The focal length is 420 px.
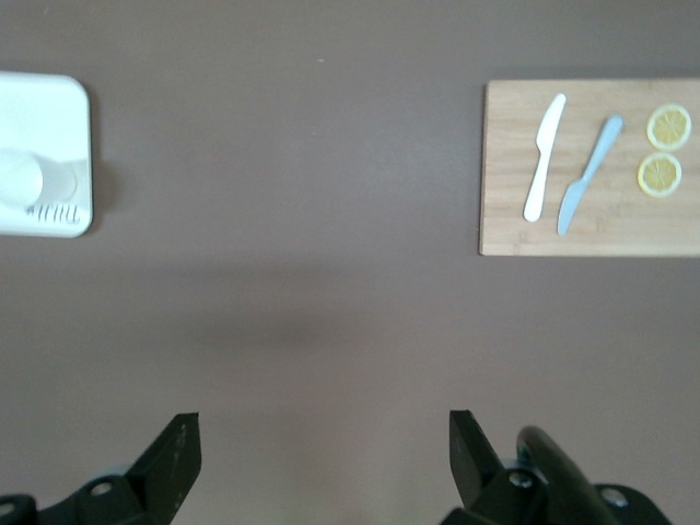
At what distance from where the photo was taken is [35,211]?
610 mm

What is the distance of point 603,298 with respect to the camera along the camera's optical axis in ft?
2.033

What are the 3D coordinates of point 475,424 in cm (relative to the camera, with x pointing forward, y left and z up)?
(13.3, -3.9, -5.1)

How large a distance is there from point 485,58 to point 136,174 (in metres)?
0.519

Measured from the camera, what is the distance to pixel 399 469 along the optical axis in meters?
0.661

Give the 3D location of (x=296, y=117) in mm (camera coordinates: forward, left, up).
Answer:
(593, 78, 206)

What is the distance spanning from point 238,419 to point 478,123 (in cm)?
56.6

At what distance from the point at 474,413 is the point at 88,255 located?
2.064 ft

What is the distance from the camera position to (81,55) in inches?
23.07

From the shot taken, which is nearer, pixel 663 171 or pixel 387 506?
pixel 663 171

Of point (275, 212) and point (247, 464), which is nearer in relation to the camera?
point (275, 212)

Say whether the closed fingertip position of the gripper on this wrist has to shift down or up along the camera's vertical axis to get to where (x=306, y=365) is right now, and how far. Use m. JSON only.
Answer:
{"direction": "down", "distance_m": 0.094}

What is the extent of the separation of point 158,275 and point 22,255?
206 millimetres

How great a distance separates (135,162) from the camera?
1.985 ft

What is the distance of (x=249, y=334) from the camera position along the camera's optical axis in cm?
63.6

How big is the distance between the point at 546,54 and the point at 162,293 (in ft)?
2.117

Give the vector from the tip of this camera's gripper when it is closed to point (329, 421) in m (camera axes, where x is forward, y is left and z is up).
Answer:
(0.489, 0.024, -0.183)

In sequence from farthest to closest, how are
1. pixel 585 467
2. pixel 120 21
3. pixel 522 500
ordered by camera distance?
pixel 585 467
pixel 120 21
pixel 522 500

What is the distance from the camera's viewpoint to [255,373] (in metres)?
0.644

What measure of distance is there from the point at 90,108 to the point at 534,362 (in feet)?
2.446

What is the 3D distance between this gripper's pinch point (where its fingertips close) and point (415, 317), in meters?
0.477

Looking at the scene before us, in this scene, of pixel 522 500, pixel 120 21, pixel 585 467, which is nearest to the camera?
pixel 522 500

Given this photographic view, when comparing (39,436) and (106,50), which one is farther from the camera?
(39,436)

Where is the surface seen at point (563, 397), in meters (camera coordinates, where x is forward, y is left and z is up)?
(0.641, -0.323, -0.204)

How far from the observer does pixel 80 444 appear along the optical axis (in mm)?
664

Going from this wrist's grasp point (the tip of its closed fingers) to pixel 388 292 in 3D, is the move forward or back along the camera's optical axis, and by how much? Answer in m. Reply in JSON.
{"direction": "forward", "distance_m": 0.461}

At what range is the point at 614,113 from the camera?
57.7 centimetres
